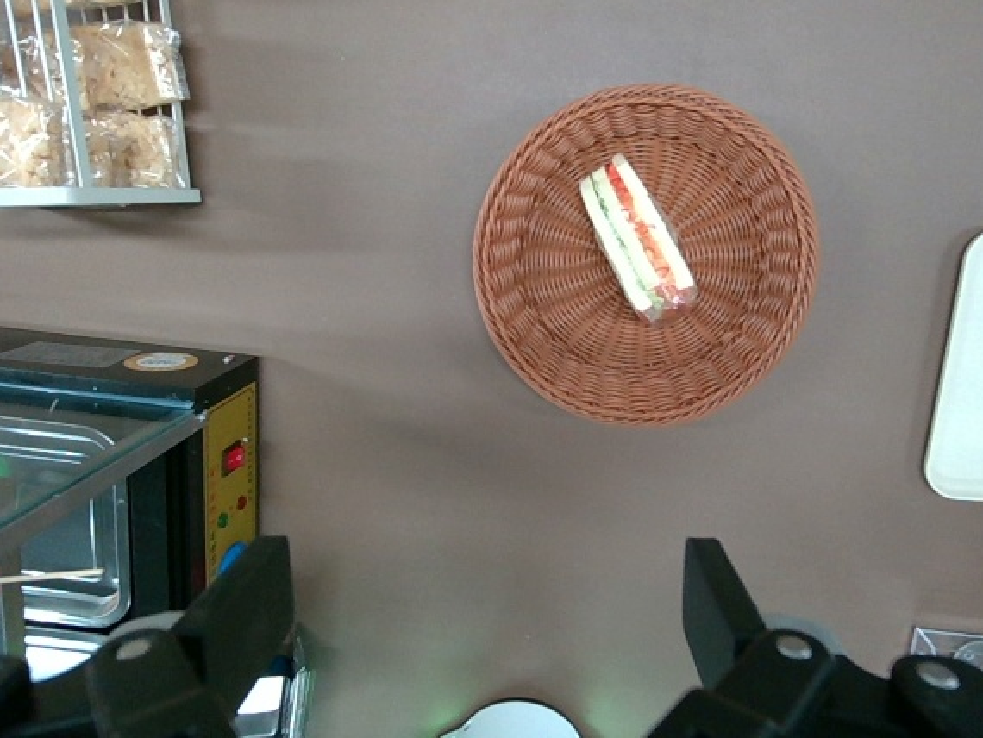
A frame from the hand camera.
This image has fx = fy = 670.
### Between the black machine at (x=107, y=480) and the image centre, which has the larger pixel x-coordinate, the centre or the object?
the centre

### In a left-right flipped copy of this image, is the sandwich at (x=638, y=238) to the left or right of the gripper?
left

